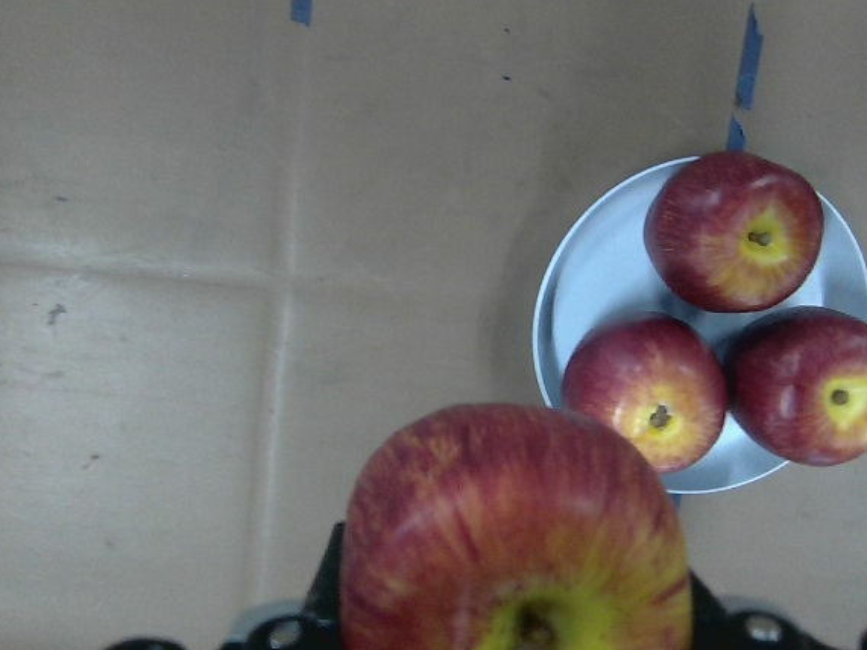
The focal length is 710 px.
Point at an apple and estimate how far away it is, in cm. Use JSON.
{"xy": [515, 533], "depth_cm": 11.2}
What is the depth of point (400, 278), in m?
0.381
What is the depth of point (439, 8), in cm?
35.8
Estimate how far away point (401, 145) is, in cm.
36.9
